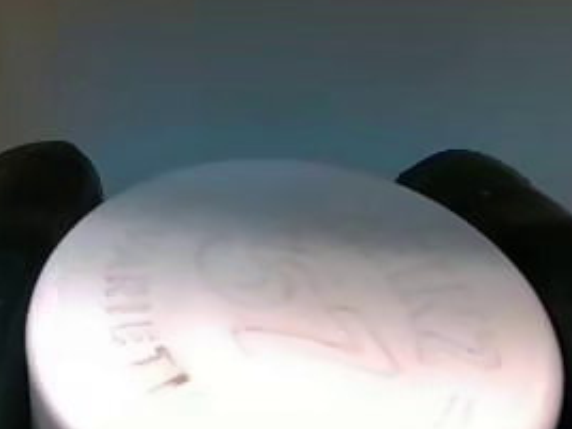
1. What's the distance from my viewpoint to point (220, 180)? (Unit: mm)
Somewhere near 70 mm.
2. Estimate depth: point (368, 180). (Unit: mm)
About 72 mm.
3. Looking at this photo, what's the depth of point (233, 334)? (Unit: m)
Approximately 0.059 m.
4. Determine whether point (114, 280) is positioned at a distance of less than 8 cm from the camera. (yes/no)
Yes.
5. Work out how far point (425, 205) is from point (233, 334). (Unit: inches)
0.8 in or so.
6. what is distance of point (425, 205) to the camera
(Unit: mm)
About 71 mm from the camera.
